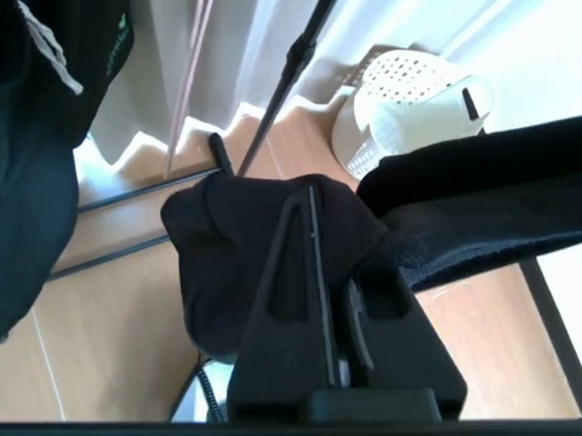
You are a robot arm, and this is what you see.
Question: What's the camera's distance to pixel column 551, row 281 (cm)?
Answer: 143 cm.

Question: What's the range from the camera to pixel column 98, row 308 (cm)?
Answer: 112 cm.

Question: Judging by depth only, is pixel column 79, row 248 nearer to the viewer than pixel column 491, row 45? True or false?
Answer: True.

